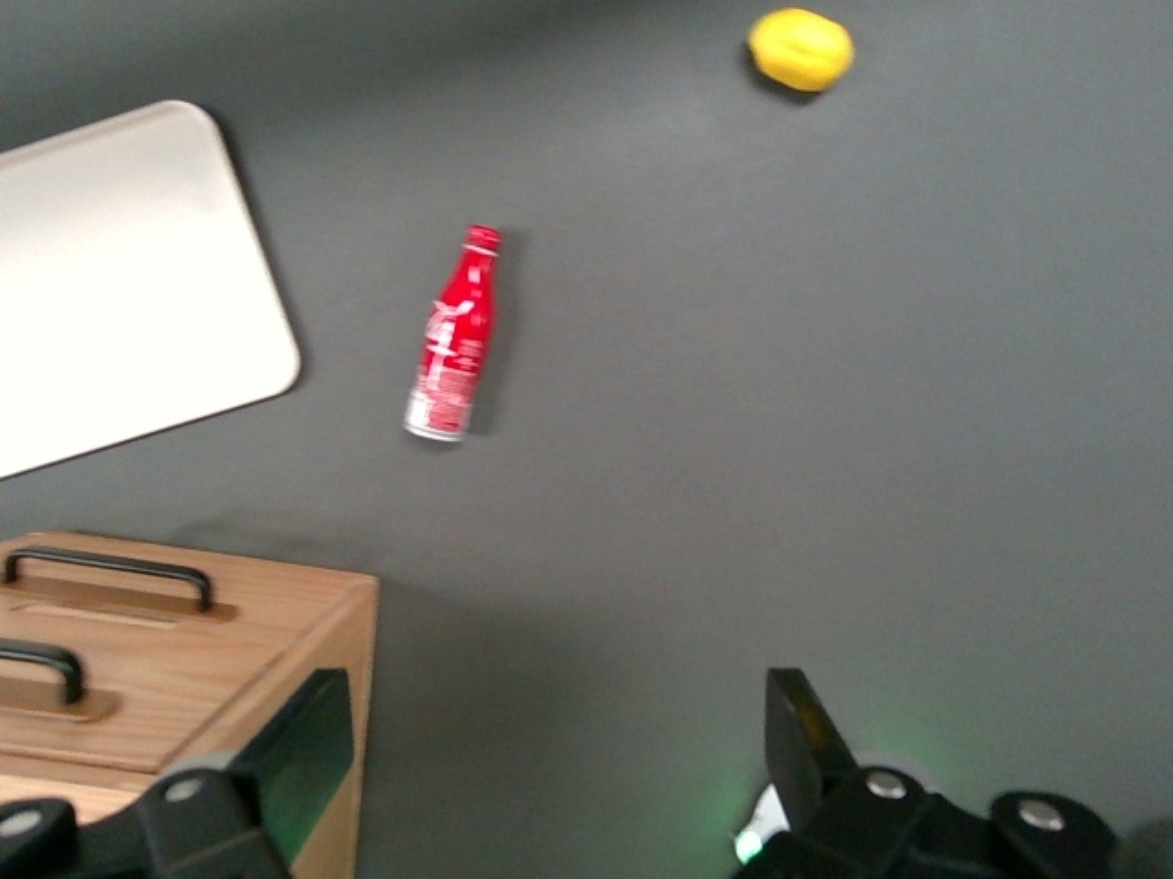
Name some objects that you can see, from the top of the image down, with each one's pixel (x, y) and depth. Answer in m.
- yellow lemon: [798, 48], 0.563 m
- white tray: [138, 292], 0.643 m
- red bottle: [460, 323], 0.599 m
- wooden drawer box: [169, 682], 0.449 m

